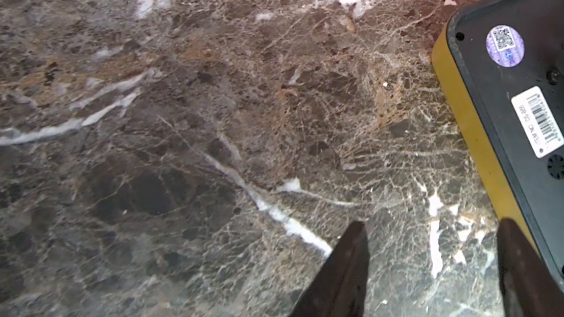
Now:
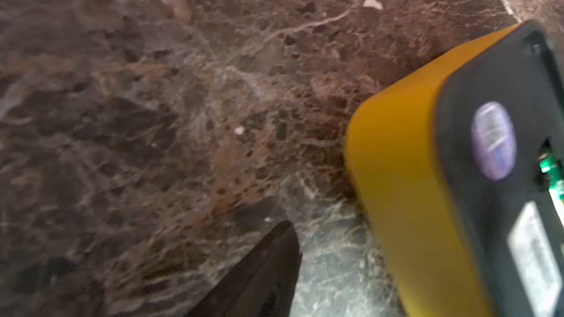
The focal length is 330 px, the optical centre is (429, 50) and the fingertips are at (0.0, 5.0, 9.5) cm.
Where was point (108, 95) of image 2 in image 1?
[328, 70]
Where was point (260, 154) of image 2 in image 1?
[397, 96]
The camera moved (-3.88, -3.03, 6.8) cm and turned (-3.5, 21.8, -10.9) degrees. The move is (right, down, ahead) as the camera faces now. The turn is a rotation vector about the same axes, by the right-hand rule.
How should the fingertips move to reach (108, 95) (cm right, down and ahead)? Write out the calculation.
Match in image 1: (328, 70)
Lens distortion: small
Corrected for the turn = (328, 70) rotated by (3.5, -21.8, 10.9) degrees = (164, 14)
Disparity in y = 14 − 95 = -81 px
Pixels from centre = 14 − 50 = -36 px
Depth = (focal length × move down − pixels from centre × move ahead) ÷ disparity = (330 × (-3.03) − (-36) × 6.8) ÷ (-81) = (-999.9 − (-244.8)) ÷ (-81) = -755.1 ÷ (-81) = 9.3 cm
Right of the camera = (x − centre x) × depth ÷ focal length = (108 − 429) × 9.3 ÷ 330 = -9.0 cm
Down from the camera = (y − centre y) × depth ÷ focal length = (95 − 50) × 9.3 ÷ 330 = 1.3 cm
From the fingertips = (right, down, depth) − fingertips = (-9.0, 1.3, 9.3) − (0.0, 5.0, 9.5) = (-9.0, -3.7, -0.2) cm
Between the fingers? no
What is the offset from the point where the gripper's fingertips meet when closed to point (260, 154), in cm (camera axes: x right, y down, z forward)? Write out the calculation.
Match in image 1: (397, 96)
Lens distortion: small
Corrected for the turn = (397, 96) rotated by (3.5, -21.8, 10.9) degrees = (252, 59)
Disparity in y = 59 − 154 = -95 px
Pixels from centre = 59 − 50 = 9 px
Depth = (focal length × move down − pixels from centre × move ahead) ÷ disparity = (330 × (-3.03) − 9 × 6.8) ÷ (-95) = (-999.9 − 61.2) ÷ (-95) = -1061.1 ÷ (-95) = 11.2 cm
Right of the camera ≈ -5.7 cm
Down from the camera ≈ 3.3 cm
From the fingertips = (right, down, depth) − fingertips = (-5.7, 3.3, 11.2) − (0.0, 5.0, 9.5) = (-5.7, -1.7, 1.7) cm
Between the fingers? no
